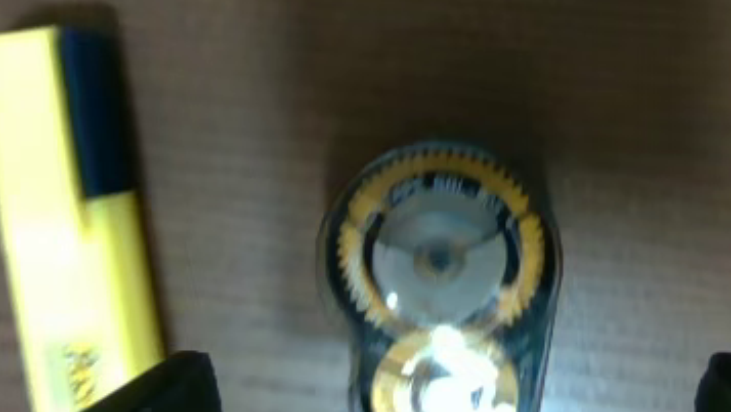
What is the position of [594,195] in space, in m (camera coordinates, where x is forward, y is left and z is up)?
(0.132, -0.047, 0.002)

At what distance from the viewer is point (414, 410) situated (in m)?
0.132

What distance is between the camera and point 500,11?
0.128 metres

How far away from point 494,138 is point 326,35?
0.040m

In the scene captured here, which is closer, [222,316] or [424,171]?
[424,171]

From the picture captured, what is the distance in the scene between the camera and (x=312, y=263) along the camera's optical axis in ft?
0.471

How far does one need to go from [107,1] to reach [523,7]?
0.085 metres

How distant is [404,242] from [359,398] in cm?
3.3

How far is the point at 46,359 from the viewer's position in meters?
0.140

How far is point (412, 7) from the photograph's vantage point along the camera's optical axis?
0.430 feet

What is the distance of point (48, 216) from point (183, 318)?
3.5 cm

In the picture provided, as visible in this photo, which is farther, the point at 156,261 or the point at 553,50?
the point at 156,261

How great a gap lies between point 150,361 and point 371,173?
61 mm

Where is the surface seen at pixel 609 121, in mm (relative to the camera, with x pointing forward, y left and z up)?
(129, -49, 17)

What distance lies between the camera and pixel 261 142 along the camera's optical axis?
0.141 metres

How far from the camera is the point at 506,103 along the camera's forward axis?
131 millimetres

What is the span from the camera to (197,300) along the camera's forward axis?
0.149m

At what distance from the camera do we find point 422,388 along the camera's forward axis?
0.131 m

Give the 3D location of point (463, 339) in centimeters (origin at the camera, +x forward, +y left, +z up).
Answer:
(12.8, -1.9, -2.5)

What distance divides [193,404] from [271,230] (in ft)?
0.167
